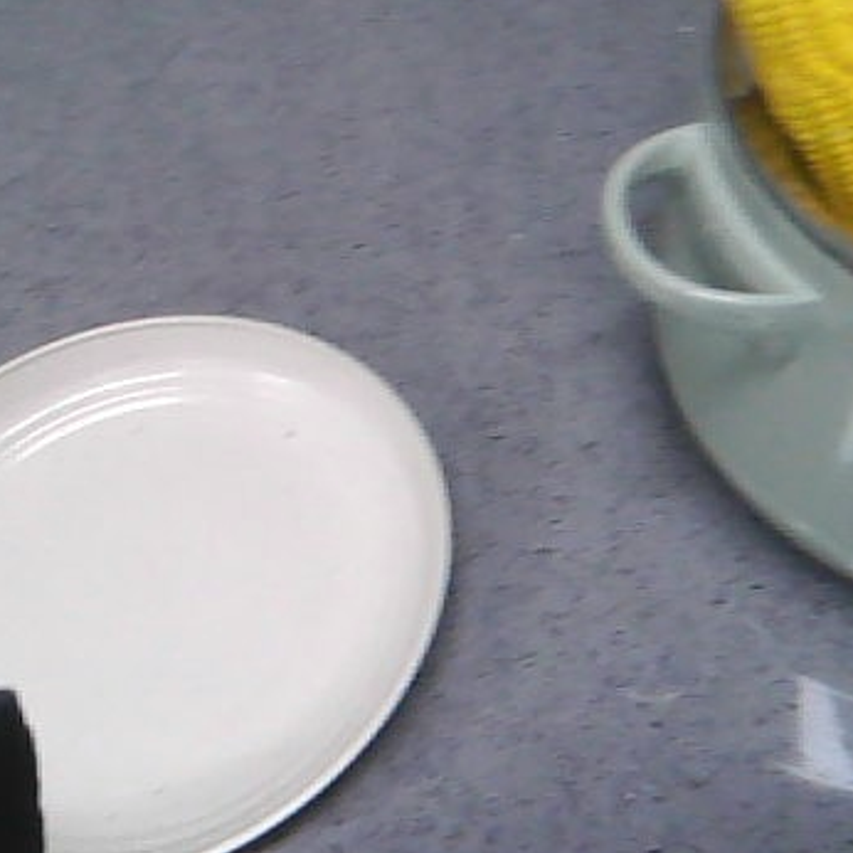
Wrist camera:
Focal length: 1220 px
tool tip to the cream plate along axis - 274 mm
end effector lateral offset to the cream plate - left: 97 mm
